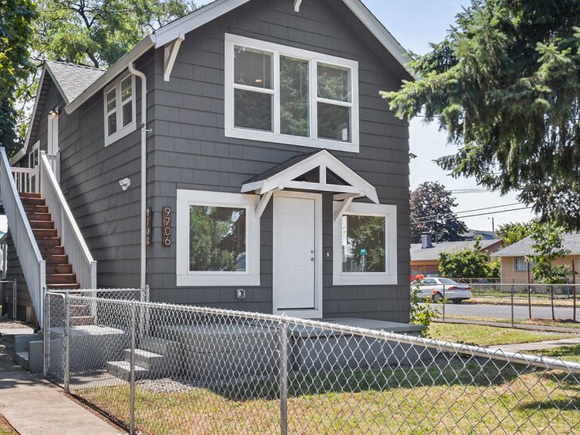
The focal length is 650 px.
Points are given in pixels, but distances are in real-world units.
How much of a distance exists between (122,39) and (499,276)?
29.4m

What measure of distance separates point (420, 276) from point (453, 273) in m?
20.7

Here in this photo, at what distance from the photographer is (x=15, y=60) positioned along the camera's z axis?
47.7 ft

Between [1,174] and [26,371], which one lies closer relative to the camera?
[26,371]

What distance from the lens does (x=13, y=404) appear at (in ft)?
24.0

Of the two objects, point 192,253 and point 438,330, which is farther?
point 438,330

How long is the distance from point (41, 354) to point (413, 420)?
18.3 ft

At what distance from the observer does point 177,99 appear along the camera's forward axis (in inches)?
407

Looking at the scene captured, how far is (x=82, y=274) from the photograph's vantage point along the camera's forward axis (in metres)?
11.6

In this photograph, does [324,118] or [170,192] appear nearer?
[170,192]

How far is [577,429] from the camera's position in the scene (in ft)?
22.8

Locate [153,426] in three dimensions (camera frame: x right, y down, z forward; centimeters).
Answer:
(-139, 208, 652)

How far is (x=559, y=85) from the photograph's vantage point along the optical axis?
27.5 ft

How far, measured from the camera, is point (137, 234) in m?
10.7

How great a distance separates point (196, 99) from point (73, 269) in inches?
169

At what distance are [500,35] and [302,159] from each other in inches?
149

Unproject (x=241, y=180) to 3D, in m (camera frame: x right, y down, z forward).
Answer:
(-0.86, -0.64, 10.94)

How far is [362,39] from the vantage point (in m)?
12.8

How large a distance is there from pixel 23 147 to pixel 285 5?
15345mm

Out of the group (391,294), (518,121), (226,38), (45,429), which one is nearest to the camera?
(45,429)

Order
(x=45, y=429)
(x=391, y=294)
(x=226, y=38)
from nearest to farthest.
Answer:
(x=45, y=429), (x=226, y=38), (x=391, y=294)

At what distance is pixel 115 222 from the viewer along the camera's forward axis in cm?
1161

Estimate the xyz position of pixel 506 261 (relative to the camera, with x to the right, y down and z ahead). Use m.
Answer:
(14.32, 2.88, 46.48)
